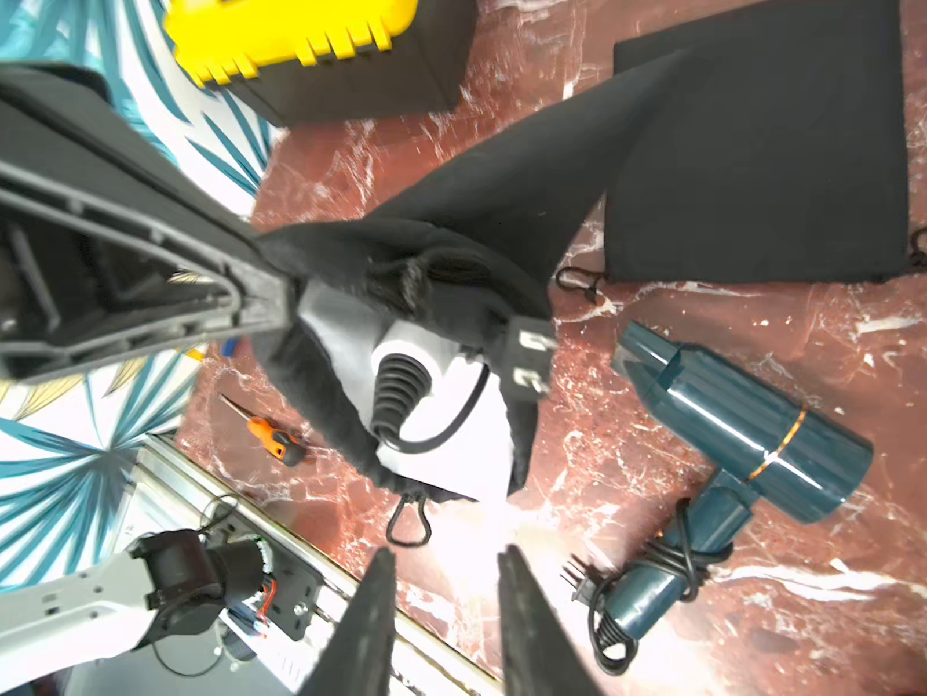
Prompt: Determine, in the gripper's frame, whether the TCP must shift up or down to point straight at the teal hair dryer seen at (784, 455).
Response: Move the gripper down.

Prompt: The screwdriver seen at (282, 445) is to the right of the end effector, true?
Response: no

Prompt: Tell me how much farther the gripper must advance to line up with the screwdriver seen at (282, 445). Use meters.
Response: Estimated 0.309 meters.

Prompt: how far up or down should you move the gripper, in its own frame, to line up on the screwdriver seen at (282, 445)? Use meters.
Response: Shift 0.229 meters down.

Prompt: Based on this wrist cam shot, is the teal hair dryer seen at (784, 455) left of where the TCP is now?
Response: no

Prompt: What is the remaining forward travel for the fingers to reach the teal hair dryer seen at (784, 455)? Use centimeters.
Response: The teal hair dryer seen at (784, 455): 12.9 centimeters.

